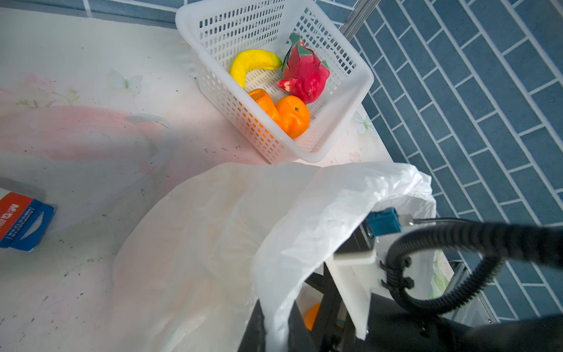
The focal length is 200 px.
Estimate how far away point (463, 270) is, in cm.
55.5
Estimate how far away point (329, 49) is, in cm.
44.8
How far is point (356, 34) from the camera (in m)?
0.608
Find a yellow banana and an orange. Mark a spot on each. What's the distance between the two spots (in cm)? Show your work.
Yellow banana: at (255, 59), depth: about 38.3 cm
Orange: at (294, 121), depth: about 35.2 cm
Offset across the image: about 14.3 cm
Depth offset = 38.3 - 35.2 = 3.1 cm
Straight-line distance = sqrt(offset across the image^2 + depth offset^2) = sqrt(14.3^2 + 3.1^2) = 14.6 cm
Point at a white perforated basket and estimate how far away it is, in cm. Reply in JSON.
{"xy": [221, 27], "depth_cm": 31.6}
